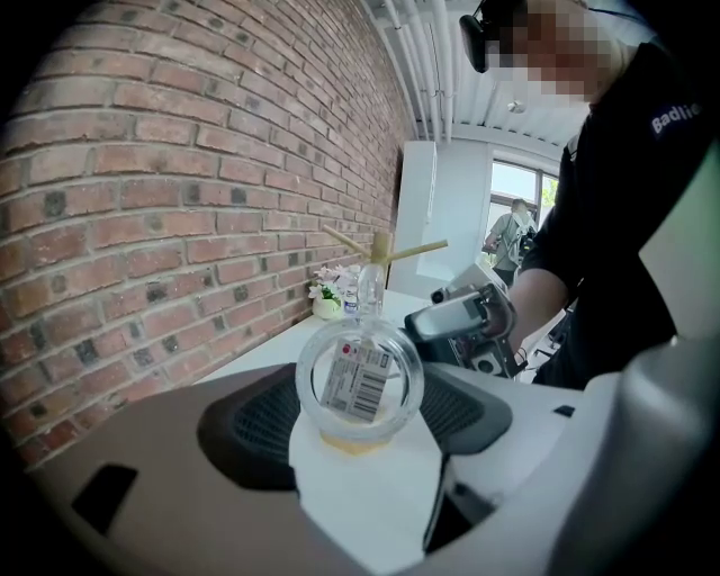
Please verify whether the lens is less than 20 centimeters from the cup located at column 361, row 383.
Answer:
Yes.
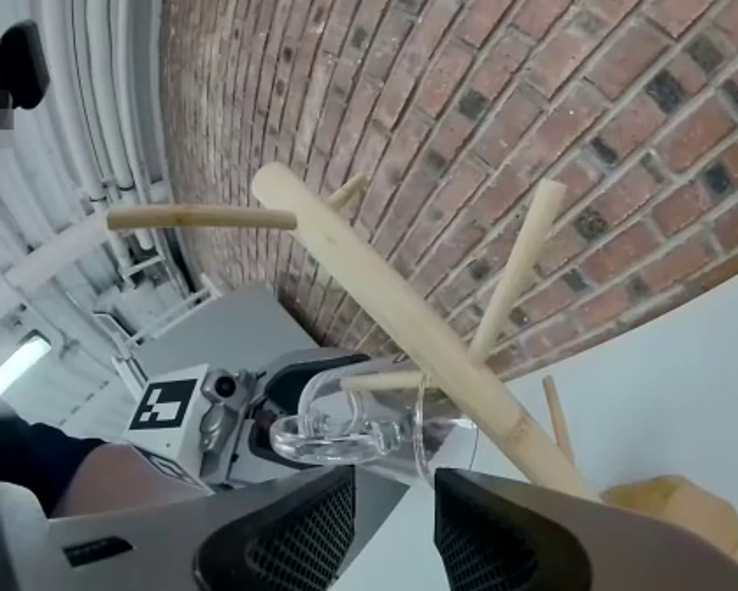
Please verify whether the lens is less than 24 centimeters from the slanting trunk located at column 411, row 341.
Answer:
Yes.
